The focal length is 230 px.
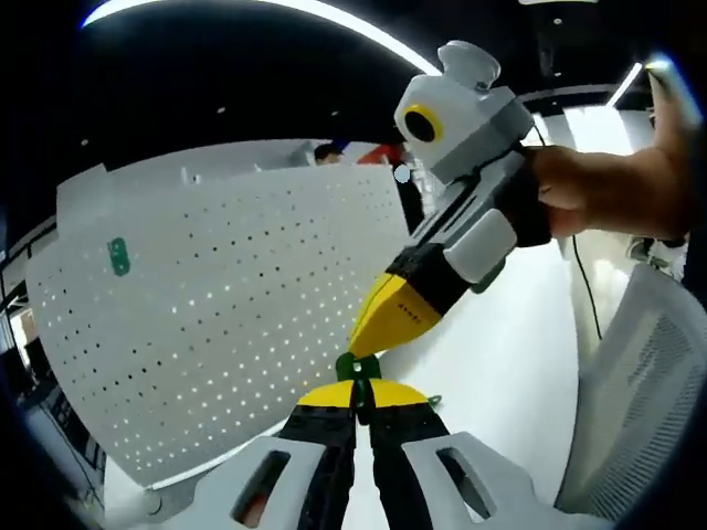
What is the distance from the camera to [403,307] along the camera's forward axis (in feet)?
0.326

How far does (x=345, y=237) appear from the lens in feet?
1.306

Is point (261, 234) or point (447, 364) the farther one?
point (447, 364)

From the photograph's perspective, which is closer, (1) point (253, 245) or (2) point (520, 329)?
(1) point (253, 245)

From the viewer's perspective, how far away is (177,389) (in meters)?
0.202

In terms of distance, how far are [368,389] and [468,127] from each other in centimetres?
13.8

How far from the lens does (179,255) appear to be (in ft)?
0.727

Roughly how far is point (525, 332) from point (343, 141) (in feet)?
13.732

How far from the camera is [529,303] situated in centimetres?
42.7

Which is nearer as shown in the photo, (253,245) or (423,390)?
(253,245)

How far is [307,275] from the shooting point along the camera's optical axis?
346 millimetres

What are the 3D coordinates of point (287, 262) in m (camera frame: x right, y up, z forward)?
(-0.099, 0.012, 0.325)

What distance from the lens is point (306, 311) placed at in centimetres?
34.2

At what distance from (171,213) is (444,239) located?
11.53 inches

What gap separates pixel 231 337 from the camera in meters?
0.263

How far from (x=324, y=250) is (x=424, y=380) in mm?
264

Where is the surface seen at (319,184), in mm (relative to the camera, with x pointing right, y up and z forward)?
(-62, 141, 365)
